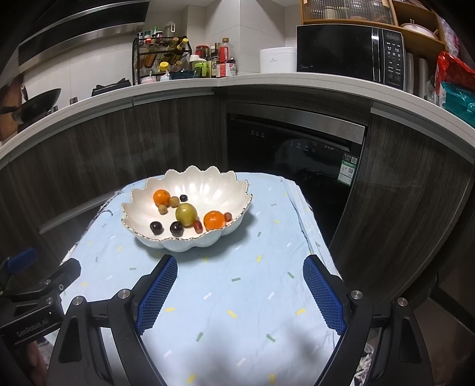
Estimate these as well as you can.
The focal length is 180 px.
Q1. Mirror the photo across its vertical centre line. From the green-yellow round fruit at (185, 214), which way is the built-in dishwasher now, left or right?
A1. left

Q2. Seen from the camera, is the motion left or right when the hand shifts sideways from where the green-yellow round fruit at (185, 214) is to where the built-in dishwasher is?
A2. right

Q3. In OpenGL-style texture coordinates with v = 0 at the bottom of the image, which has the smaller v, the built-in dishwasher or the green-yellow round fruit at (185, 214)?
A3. the green-yellow round fruit

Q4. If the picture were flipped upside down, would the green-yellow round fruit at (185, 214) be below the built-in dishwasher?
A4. no

